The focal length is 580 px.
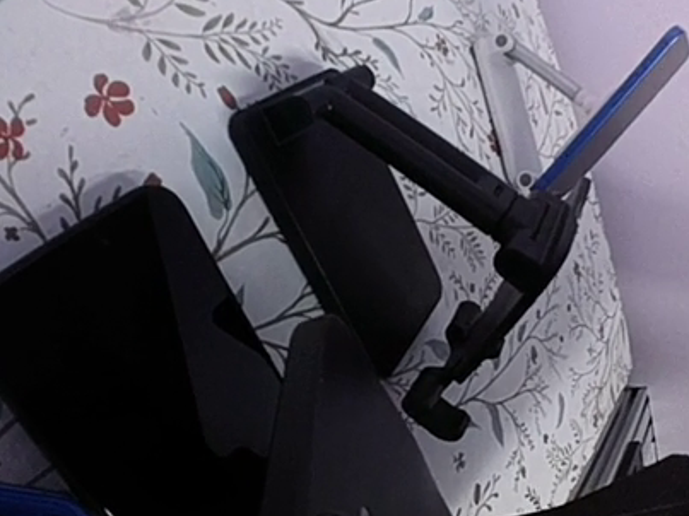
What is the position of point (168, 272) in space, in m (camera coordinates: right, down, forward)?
(-0.048, 0.004, 0.153)

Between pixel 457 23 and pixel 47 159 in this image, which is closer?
pixel 47 159

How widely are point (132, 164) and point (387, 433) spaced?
10.3 centimetres

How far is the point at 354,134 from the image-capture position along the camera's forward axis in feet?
0.646

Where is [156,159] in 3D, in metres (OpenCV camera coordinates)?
(-0.056, -0.029, 0.167)

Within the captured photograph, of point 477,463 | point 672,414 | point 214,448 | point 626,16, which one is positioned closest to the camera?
point 214,448

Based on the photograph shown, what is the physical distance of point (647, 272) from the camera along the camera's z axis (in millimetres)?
607

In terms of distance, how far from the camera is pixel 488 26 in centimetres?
42.4

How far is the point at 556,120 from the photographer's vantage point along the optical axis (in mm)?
521

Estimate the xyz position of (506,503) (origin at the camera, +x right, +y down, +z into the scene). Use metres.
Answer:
(0.090, 0.137, 0.297)

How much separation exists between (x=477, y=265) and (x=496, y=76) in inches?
6.06

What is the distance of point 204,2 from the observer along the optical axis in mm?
194

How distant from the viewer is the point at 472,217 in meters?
0.189

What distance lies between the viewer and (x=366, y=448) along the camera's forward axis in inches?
4.30

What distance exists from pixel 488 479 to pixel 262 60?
23.1 cm

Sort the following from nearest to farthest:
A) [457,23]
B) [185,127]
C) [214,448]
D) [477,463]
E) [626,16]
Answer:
[214,448], [185,127], [477,463], [457,23], [626,16]

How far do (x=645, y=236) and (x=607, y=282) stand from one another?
9.9 cm

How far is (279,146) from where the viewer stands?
0.655ft

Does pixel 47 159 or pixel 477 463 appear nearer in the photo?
pixel 47 159

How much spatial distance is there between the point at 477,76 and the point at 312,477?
1.162ft

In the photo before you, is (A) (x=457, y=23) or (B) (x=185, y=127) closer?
(B) (x=185, y=127)

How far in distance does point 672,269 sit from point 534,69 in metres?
0.349

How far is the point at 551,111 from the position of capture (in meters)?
0.508
